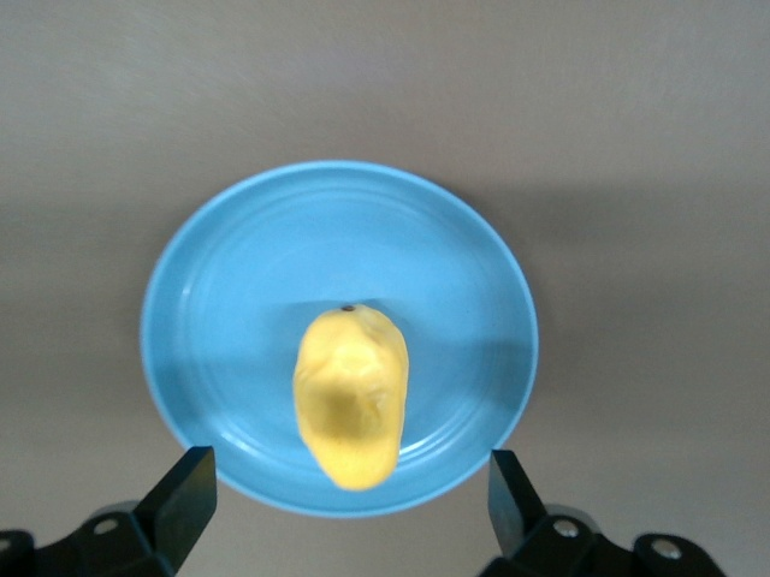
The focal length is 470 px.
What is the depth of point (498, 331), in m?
0.243
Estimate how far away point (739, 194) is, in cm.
23.4
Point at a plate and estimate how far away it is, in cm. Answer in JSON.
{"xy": [306, 239], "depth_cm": 23.5}
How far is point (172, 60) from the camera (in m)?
0.212
